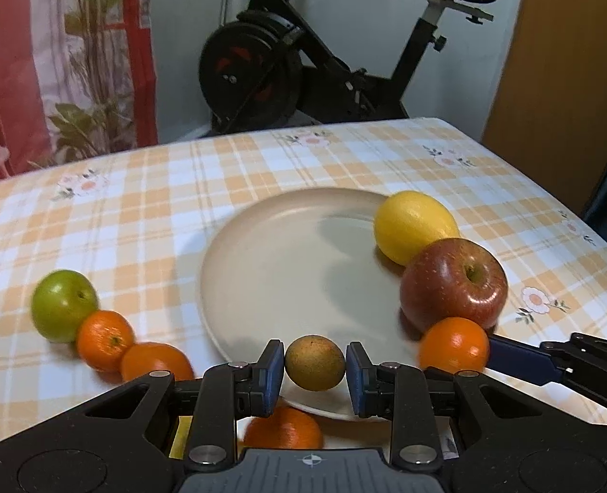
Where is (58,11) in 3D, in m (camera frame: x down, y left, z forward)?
(-0.481, 0.494, 0.472)

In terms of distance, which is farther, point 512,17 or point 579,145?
point 512,17

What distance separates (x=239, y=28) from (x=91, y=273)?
1.185 meters

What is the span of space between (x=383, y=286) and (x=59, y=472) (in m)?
0.224

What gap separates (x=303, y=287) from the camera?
238 millimetres

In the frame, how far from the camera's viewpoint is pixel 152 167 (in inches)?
14.07

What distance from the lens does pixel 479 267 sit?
0.605 feet

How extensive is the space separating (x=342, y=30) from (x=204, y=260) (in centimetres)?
134.4

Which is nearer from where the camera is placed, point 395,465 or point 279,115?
point 395,465

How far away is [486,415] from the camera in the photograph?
0.217 feet

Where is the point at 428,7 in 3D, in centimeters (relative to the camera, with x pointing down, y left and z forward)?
(-70.1, -35.6, 82.3)

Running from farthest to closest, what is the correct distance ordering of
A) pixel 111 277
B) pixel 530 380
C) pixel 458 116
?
pixel 458 116
pixel 111 277
pixel 530 380

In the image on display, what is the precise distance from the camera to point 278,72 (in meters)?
1.157

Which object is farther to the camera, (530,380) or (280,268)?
(280,268)

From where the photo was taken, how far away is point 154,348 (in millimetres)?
164

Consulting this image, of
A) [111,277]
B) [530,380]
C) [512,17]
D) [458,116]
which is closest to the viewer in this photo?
[530,380]

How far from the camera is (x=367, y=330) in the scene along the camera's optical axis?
0.215 metres

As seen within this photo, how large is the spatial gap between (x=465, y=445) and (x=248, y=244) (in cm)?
20.4

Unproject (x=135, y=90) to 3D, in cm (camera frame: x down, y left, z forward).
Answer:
(-41.5, 44.0, 80.2)

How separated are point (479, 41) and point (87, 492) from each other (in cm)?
140.8

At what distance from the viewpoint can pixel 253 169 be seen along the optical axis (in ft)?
1.185

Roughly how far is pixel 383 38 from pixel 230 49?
574 millimetres

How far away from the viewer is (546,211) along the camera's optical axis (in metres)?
0.355
